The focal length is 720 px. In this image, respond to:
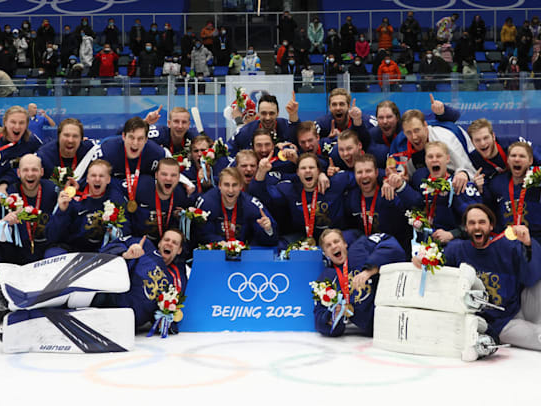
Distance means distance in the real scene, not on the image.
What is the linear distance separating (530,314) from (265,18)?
1841 cm

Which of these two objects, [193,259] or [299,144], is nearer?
[193,259]

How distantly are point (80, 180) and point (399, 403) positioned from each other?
3527 millimetres

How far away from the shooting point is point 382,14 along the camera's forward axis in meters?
22.0

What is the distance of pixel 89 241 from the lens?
229 inches

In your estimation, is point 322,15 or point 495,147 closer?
point 495,147

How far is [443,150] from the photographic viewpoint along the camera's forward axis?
5.66 metres

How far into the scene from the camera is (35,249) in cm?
598

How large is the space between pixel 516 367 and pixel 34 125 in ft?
33.8

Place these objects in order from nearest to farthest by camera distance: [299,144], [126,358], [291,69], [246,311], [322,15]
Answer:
[126,358], [246,311], [299,144], [291,69], [322,15]

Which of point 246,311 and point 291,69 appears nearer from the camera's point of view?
point 246,311

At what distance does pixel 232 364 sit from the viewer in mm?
4549

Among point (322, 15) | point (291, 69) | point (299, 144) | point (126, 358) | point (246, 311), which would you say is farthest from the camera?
point (322, 15)

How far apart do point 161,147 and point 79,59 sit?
1401cm

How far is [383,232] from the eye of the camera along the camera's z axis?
235 inches

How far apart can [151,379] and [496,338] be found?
226cm

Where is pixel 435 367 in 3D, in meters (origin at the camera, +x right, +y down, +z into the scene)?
(1.01, 1.01, 4.39)

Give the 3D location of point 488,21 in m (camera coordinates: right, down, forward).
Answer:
(6.88, -5.72, 22.55)

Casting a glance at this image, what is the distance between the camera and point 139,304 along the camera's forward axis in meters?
5.33

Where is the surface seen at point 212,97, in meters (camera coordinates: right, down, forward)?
(-1.09, -1.98, 13.46)

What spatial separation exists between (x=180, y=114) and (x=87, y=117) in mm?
6601

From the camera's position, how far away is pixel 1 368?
4508mm

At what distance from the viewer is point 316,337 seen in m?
5.35
